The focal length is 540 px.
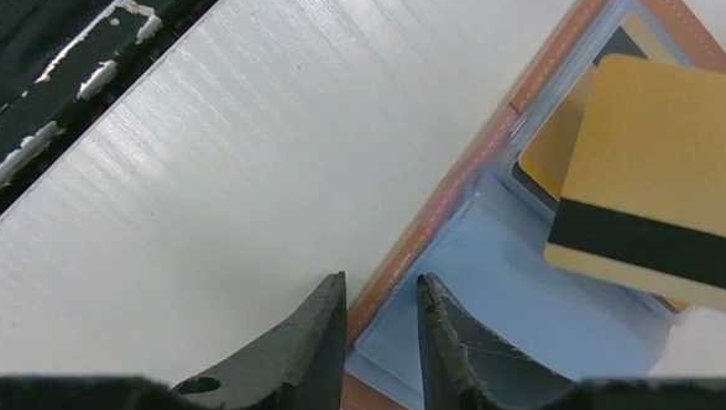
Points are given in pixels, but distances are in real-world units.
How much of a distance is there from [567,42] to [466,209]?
5.5cm

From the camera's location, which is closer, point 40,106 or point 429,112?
point 40,106

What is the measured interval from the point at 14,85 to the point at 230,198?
5.4 cm

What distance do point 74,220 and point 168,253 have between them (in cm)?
2.3

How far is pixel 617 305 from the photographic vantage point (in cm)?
16.7

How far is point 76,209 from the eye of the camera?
13.3 centimetres

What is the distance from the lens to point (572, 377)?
168mm

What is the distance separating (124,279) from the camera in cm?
13.8

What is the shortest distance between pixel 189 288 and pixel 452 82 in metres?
0.091

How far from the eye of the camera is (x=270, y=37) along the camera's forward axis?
0.137m

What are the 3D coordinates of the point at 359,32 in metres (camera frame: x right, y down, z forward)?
(-0.001, -0.045, 0.142)

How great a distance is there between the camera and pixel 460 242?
0.491ft

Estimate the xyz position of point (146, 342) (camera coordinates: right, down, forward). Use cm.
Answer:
(-5.7, 3.7, 14.2)

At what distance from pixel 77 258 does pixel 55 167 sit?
2.3 cm

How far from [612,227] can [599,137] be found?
0.023 m

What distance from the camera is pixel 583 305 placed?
6.44 inches

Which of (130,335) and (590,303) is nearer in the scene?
(130,335)

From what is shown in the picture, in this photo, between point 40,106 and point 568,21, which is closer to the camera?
point 40,106

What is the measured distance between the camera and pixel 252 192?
14.2 cm

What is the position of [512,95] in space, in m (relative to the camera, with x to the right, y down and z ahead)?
(0.043, -0.031, 0.151)

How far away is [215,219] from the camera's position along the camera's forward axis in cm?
14.1
